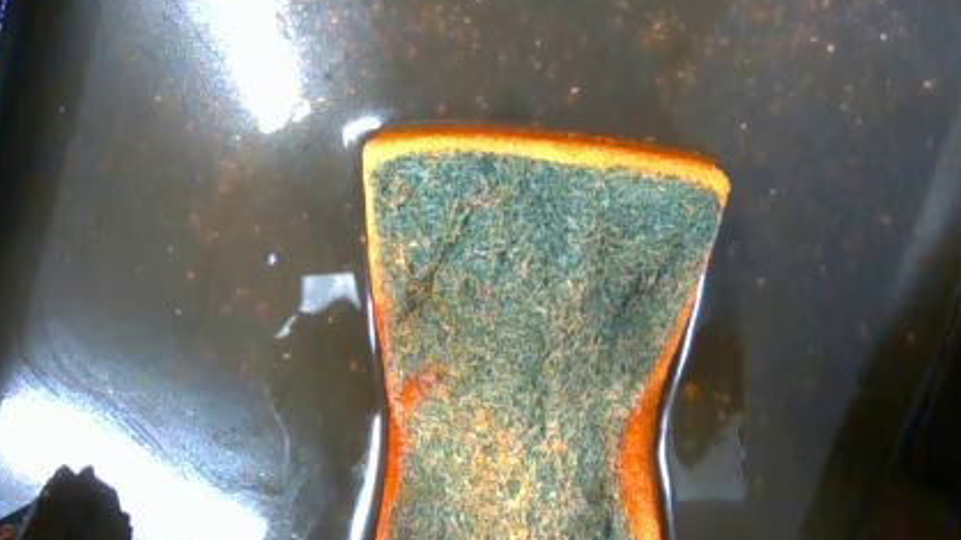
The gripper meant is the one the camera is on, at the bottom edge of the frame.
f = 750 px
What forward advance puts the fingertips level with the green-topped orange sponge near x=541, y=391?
0.9 in
